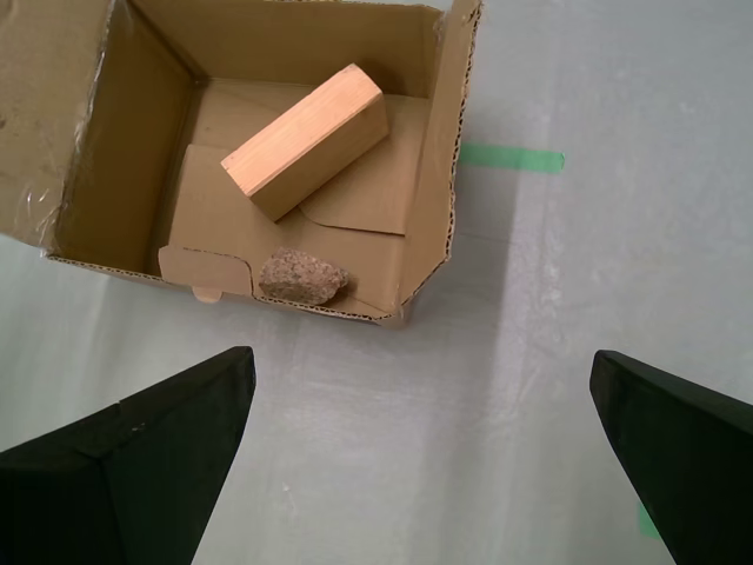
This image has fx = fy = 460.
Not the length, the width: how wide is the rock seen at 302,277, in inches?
~1.6 in
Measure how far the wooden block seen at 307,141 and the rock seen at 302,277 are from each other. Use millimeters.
~100 mm
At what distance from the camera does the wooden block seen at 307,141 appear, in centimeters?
~33.1 cm
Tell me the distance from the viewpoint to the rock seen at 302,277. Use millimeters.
~352 mm
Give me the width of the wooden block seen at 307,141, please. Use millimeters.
~63 mm
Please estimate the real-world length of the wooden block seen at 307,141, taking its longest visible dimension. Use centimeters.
~12.6 cm
